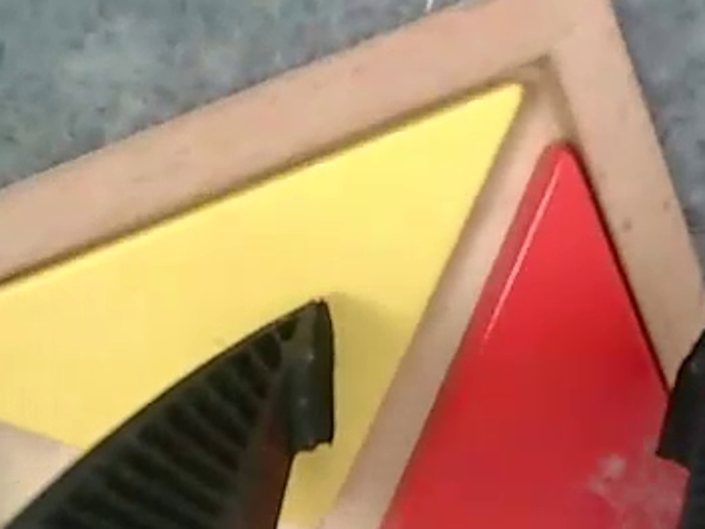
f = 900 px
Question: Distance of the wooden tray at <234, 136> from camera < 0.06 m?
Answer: nope

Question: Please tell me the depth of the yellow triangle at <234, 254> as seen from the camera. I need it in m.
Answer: It's 0.125 m away.

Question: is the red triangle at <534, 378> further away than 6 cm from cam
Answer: yep

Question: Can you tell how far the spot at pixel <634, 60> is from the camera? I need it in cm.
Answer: It's about 12.5 cm away.

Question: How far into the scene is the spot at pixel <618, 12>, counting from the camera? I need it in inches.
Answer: Roughly 4.8 in from the viewpoint.

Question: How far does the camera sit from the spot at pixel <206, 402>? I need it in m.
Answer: Looks like 0.106 m.

